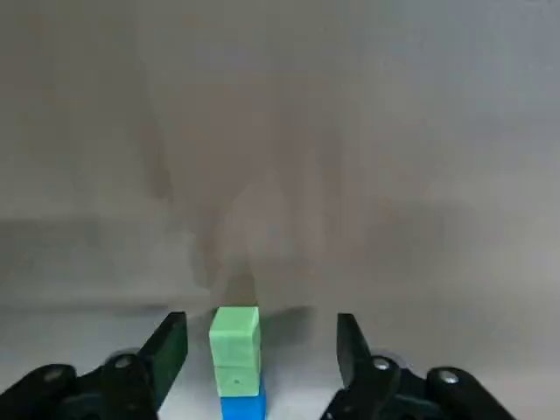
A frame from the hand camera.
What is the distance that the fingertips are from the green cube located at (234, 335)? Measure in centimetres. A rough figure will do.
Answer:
2
